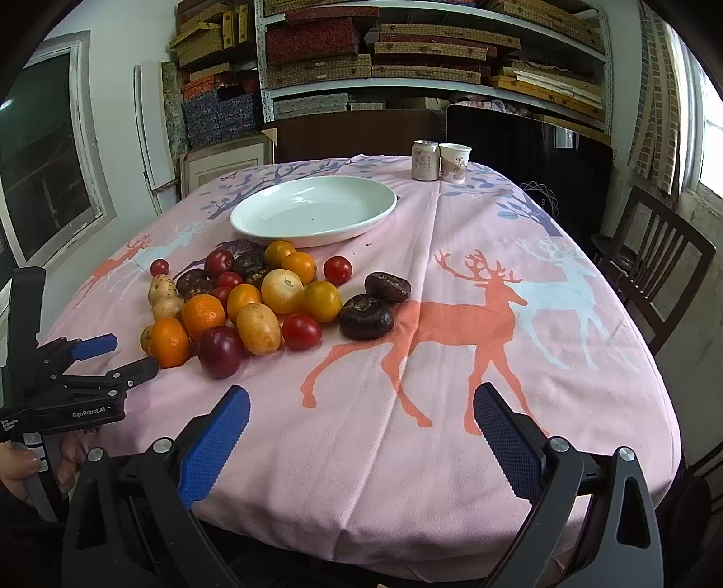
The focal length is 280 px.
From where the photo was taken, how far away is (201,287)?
10.52 inches

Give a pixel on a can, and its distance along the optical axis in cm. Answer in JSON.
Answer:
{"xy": [424, 160], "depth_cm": 53.8}

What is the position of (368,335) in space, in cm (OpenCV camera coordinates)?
(0.4, 2.2, 22.4)

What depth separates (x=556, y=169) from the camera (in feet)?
3.340

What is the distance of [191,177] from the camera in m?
1.284

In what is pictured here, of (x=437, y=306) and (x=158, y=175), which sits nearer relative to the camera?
(x=437, y=306)

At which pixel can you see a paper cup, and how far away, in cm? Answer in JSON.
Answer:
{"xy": [455, 161], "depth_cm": 52.0}

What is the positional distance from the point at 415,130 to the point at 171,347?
1.363 metres

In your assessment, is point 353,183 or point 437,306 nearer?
point 437,306

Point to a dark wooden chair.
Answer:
(655,266)

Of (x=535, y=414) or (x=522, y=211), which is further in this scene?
(x=522, y=211)

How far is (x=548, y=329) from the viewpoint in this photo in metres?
0.217

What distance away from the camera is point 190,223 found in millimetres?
462

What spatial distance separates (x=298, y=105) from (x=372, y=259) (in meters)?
1.347

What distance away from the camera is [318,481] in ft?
0.435

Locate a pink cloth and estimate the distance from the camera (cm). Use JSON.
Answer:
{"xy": [451, 361], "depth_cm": 20.2}

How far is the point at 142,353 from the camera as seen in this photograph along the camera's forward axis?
21.8cm

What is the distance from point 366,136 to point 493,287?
1236 mm

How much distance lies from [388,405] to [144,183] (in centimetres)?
172.1

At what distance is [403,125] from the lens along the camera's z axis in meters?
1.130

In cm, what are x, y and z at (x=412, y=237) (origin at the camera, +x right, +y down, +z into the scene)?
(6.5, -9.5, 36.1)
